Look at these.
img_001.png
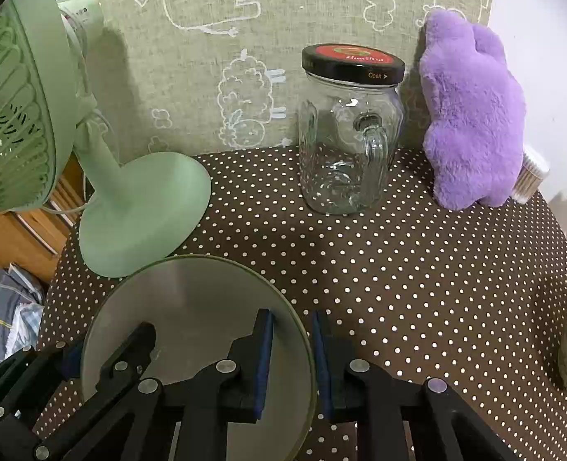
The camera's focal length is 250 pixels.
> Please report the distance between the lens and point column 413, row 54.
Roughly 209 millimetres from the viewpoint.
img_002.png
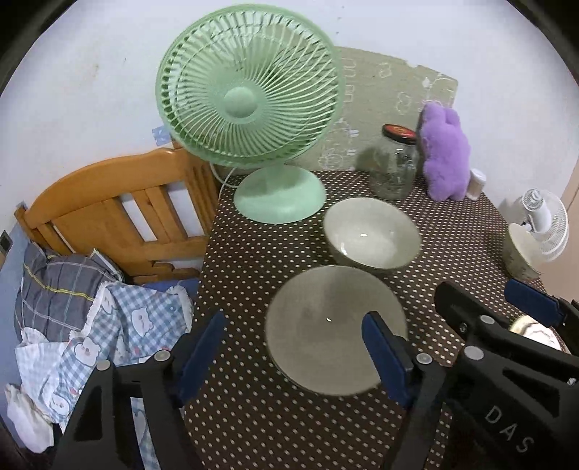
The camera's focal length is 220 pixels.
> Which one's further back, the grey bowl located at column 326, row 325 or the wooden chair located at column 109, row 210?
The wooden chair is the more distant one.
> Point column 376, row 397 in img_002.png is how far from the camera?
Approximately 192 millimetres.
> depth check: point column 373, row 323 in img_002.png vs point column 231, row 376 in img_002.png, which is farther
Probably point column 231, row 376 in img_002.png.
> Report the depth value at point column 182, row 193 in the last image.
482 millimetres from the camera.
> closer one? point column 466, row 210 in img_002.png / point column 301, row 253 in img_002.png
Point column 301, row 253 in img_002.png is closer to the camera.
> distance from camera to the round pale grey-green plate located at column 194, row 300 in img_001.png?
140 millimetres.
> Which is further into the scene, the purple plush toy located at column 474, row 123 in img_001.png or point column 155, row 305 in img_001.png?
The purple plush toy located at column 474, row 123 in img_001.png is further away.
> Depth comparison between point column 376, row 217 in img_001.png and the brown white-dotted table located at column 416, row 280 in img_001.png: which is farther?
Point column 376, row 217 in img_001.png is further.
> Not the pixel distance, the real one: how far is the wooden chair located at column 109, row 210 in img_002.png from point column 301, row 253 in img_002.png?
Approximately 554 millimetres.
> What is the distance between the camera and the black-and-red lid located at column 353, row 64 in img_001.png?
About 124 millimetres from the camera.
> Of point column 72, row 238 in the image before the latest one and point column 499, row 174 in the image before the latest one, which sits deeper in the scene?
Point column 72, row 238 in the image before the latest one is more distant.
